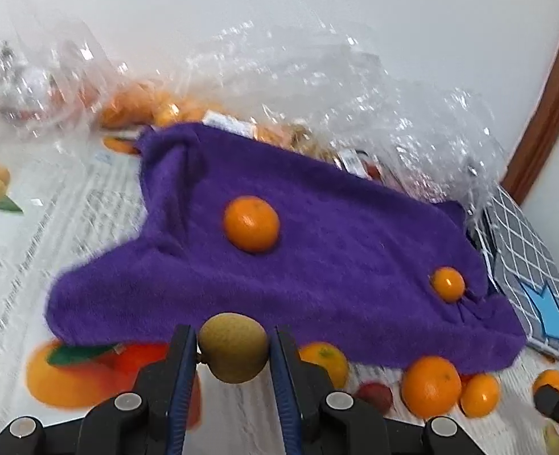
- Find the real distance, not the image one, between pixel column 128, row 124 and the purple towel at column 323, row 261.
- around 0.253 m
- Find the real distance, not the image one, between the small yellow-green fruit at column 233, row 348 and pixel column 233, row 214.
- around 0.137 m
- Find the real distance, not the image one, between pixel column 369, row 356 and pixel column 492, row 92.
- around 0.616 m
